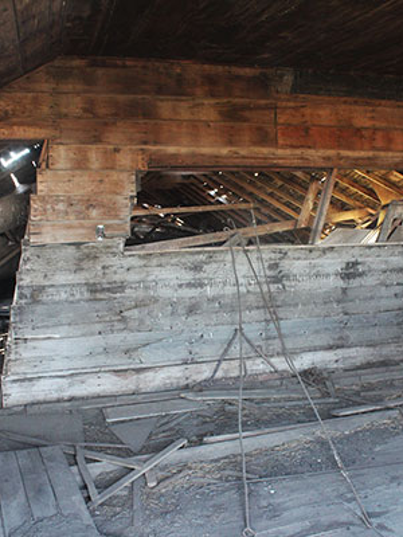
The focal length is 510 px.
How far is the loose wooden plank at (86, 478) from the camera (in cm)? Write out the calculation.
Endpoints: (76, 448), (95, 499)
Real size ≈ 31.1 cm
Size in pixels = √((95 - 76)² + (499 - 448)²) = 54 px
Distance = focal length · real size / size in pixels = 510 · 31.1 / 54 = 293.7 cm
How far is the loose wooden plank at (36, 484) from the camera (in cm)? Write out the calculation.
Endpoints: (27, 450), (46, 517)
Real size ≈ 38.5 cm
Size in pixels = √((46 - 27)² + (517 - 450)²) = 70 px
Distance = focal length · real size / size in pixels = 510 · 38.5 / 70 = 280.5 cm
